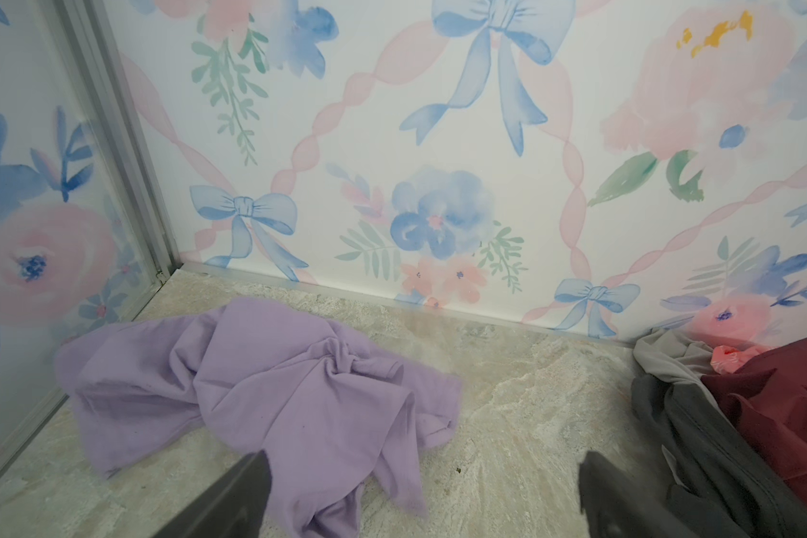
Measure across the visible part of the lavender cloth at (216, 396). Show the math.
True size ≈ 38.6 cm
Edge pixels: (74, 340), (420, 478)
Size in the image = √((420 − 74)² + (478 − 340)²) = 373 px
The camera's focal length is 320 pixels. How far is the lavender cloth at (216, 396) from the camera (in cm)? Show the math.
Depth = focal length × true size / size in the image = 320 × 38.6 / 373 = 33.1 cm
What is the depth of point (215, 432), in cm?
30.1
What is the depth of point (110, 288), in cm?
42.4
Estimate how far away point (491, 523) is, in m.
0.336
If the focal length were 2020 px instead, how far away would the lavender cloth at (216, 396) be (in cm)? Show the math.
Depth = focal length × true size / size in the image = 2020 × 38.6 / 373 = 209.0 cm
